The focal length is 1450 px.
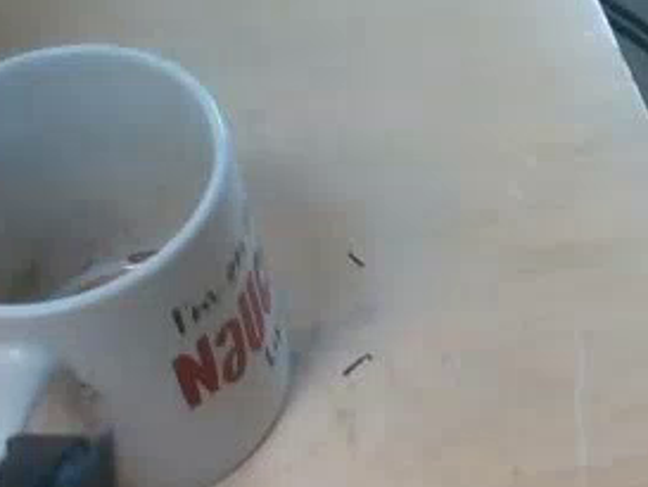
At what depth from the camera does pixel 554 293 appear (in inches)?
16.25

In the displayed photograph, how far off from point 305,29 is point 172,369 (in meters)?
0.180

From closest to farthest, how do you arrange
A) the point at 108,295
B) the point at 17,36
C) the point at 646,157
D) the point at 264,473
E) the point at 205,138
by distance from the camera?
the point at 108,295
the point at 205,138
the point at 264,473
the point at 646,157
the point at 17,36

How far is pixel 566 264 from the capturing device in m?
0.418

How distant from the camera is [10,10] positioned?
0.515 m

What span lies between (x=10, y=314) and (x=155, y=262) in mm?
32

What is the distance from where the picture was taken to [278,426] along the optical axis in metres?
0.399

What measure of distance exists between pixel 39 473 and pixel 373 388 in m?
0.303

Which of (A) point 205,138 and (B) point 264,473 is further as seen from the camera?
(B) point 264,473

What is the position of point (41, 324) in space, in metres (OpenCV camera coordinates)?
(-0.060, 0.017, 0.318)

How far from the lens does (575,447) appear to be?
15.07 inches

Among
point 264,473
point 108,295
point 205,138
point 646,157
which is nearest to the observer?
point 108,295

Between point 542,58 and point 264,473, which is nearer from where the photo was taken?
point 264,473

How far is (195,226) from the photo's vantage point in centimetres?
32.4

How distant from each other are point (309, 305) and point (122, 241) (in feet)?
0.184

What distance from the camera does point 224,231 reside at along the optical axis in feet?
1.109

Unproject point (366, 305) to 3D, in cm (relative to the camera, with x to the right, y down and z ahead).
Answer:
(1.2, 1.8, 41.9)

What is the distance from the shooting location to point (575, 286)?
413 millimetres

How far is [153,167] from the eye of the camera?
0.385m

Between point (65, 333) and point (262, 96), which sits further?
point (262, 96)

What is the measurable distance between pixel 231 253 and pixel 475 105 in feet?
0.469

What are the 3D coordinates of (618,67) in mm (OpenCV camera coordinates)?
(95, -57, 461)

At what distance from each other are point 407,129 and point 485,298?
70 millimetres
